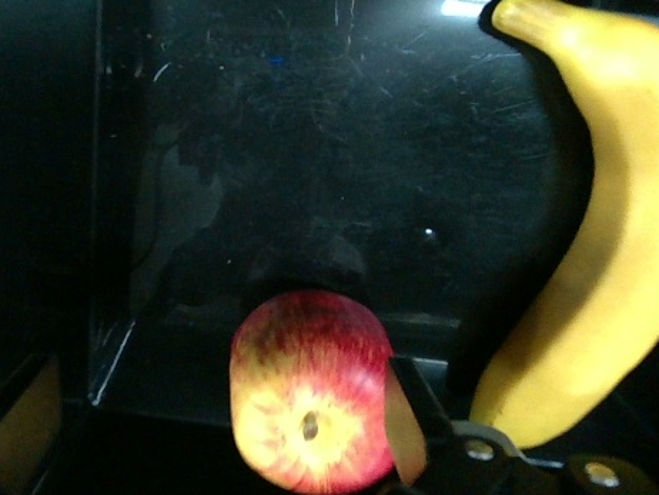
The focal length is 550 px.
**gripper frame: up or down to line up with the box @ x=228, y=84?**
up

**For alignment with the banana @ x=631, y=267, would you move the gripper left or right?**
right

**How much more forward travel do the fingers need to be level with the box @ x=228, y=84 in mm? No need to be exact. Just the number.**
76

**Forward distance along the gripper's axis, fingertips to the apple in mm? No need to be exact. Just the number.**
33

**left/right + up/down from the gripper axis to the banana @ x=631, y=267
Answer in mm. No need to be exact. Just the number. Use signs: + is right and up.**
[148, 26]

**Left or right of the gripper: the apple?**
right

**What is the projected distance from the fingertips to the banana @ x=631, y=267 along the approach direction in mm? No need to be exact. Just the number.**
40

